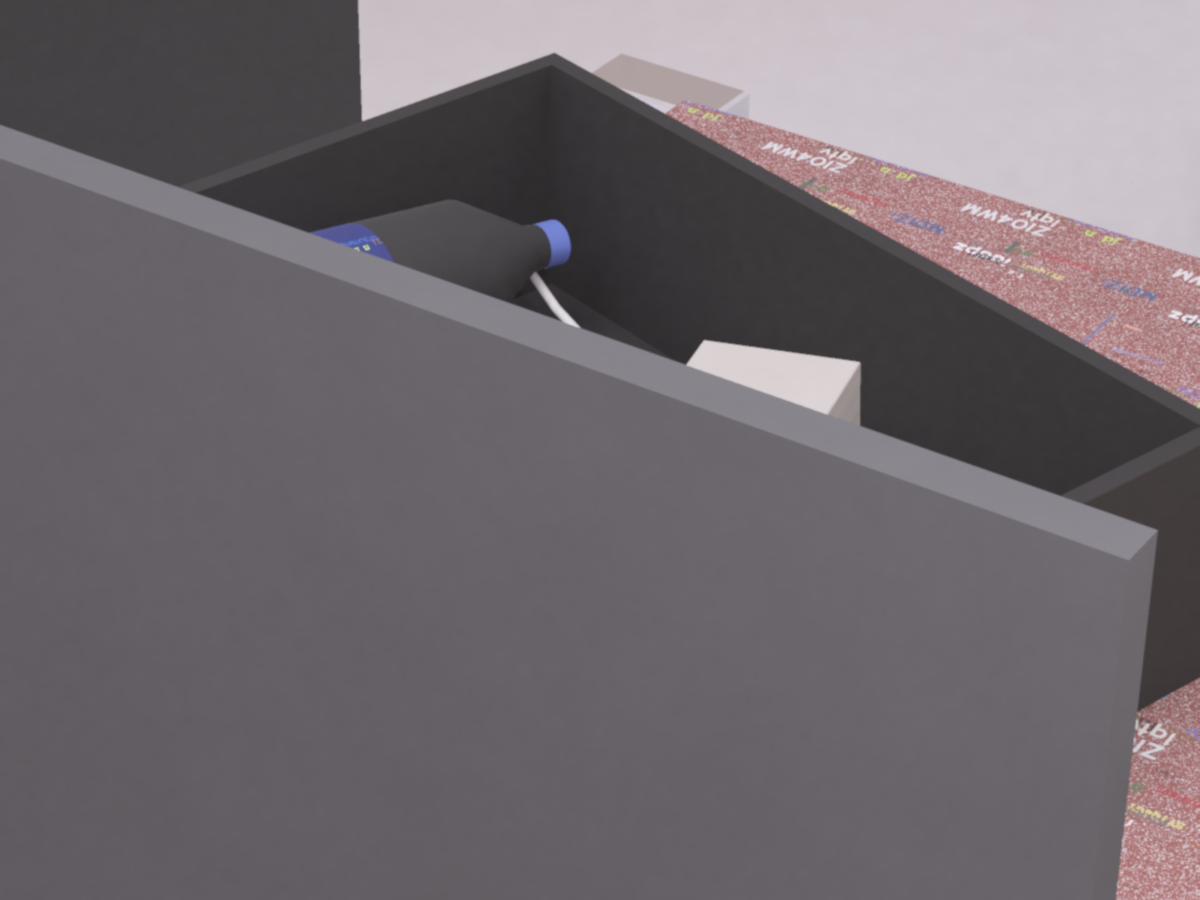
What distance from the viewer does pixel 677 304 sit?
228.1 cm

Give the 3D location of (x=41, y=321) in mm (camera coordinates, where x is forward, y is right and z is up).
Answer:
(1309, -210, 48)

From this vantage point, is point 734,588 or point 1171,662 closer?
point 734,588

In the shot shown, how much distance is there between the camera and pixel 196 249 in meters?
1.242

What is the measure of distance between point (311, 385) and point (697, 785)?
0.648 feet

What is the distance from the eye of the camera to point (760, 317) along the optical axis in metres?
2.214

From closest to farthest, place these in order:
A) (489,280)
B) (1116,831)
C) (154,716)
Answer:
(1116,831) < (154,716) < (489,280)

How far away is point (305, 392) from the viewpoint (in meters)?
1.244

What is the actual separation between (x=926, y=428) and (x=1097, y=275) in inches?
13.52

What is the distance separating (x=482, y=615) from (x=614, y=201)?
107.7 centimetres

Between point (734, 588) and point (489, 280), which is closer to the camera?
point (734, 588)

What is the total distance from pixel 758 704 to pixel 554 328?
0.146 m

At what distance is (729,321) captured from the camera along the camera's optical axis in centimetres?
224.2

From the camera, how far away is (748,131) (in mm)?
2589

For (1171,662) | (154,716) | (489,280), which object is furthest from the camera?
(489,280)

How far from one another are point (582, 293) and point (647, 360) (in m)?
1.203

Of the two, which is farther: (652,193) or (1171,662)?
(652,193)

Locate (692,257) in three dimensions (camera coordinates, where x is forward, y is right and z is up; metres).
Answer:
(2.249, 0.060, 0.125)

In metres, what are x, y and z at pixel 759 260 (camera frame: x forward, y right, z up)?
(2.194, 0.101, 0.120)

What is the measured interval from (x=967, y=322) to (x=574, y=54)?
2.713 meters

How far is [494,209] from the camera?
2.322 m

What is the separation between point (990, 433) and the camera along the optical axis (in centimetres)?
207.4

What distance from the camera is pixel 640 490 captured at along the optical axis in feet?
3.842
